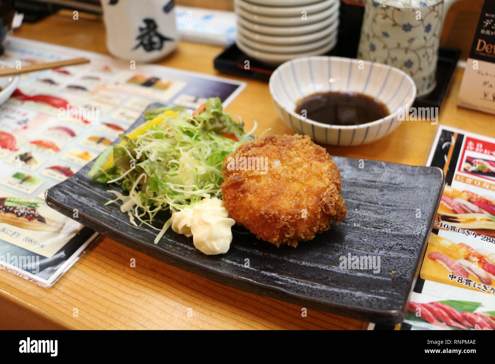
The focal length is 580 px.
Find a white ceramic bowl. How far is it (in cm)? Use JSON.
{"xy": [345, 80], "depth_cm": 46.1}
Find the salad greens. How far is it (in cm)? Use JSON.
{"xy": [170, 161], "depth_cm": 38.4}
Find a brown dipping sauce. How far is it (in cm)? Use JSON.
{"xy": [342, 108], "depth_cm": 44.1}
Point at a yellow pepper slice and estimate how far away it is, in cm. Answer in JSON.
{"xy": [141, 131], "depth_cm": 40.3}
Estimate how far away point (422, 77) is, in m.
0.453
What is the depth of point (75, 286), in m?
0.350
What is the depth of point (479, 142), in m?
0.426
